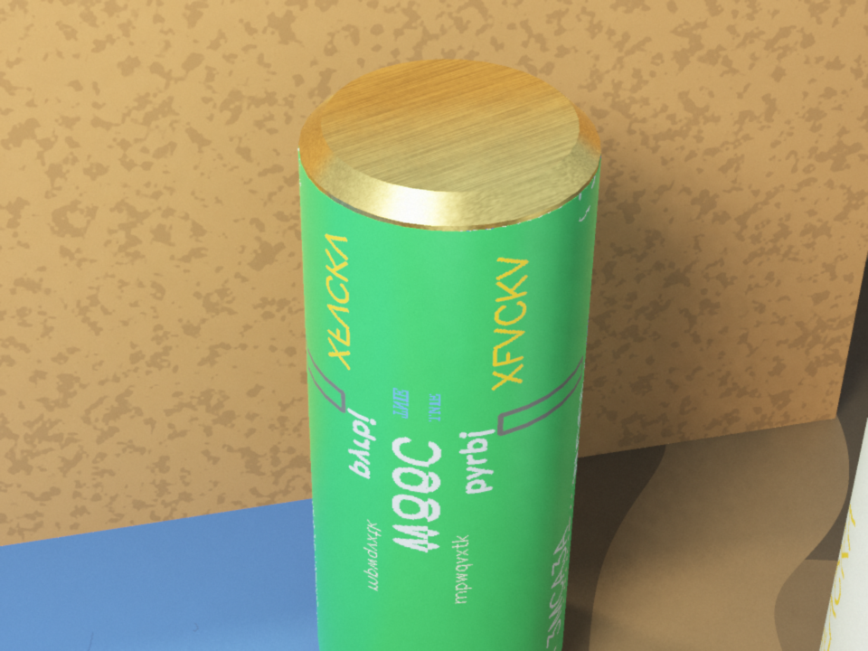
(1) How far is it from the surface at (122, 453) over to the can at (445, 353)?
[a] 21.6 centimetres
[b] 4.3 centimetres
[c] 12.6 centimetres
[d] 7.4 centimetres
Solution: [c]
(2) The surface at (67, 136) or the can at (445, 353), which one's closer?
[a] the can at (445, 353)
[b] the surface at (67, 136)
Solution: [a]
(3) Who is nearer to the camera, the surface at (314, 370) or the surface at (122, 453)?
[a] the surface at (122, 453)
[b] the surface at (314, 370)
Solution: [b]
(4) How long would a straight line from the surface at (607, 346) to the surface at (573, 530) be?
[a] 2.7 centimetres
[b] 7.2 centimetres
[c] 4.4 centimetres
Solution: [c]
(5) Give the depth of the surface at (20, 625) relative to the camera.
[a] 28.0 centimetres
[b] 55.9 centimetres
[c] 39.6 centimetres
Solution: [c]
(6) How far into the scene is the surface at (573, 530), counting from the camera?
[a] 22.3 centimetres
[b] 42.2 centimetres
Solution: [b]
